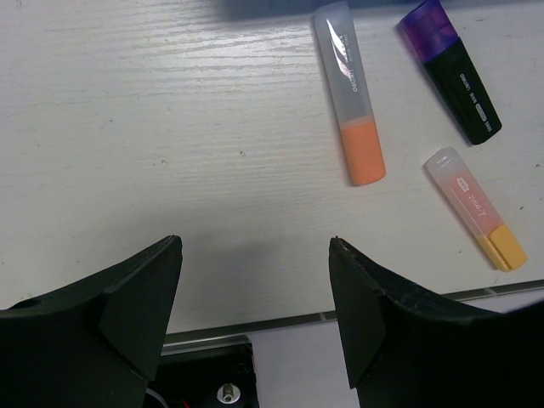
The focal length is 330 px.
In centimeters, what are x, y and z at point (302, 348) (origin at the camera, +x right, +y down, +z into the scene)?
(3.0, 11.6, 27.4)

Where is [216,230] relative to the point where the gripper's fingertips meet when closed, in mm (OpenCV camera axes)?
(-31, 0, 96)

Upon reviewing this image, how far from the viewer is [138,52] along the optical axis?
0.694 ft

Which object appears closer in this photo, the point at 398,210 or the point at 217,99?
the point at 217,99

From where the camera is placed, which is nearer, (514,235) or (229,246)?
(229,246)

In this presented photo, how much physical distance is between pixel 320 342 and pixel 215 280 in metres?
0.10

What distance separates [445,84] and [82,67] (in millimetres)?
240

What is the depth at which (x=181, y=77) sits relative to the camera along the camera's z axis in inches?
8.57

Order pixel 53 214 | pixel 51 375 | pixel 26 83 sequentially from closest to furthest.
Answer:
pixel 51 375, pixel 26 83, pixel 53 214

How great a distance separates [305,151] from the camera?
238 millimetres

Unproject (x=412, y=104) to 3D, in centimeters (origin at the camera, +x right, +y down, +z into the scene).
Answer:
(10.5, -7.3, 23.8)

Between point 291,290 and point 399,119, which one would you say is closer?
point 399,119

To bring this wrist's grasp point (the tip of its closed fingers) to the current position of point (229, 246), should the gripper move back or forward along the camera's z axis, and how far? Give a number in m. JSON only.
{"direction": "forward", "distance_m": 0.100}

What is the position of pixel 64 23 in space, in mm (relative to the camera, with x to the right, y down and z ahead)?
(-124, -113, 203)

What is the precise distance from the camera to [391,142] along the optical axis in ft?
0.80

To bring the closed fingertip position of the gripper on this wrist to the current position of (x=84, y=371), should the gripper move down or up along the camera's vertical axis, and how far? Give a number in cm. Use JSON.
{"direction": "down", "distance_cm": 1.9}

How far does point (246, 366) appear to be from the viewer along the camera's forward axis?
269 mm

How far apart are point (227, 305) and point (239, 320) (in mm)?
16

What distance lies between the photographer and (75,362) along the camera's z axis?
69 millimetres

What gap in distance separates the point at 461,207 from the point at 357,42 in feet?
0.47

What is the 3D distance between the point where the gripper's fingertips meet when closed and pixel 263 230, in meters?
0.10

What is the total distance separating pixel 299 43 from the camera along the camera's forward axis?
0.22 m

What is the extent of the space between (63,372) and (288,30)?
0.22m

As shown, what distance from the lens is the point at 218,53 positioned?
8.52 inches

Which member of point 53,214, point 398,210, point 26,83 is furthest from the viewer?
point 398,210

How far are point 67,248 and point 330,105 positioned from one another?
8.35 inches

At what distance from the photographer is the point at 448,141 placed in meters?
0.25
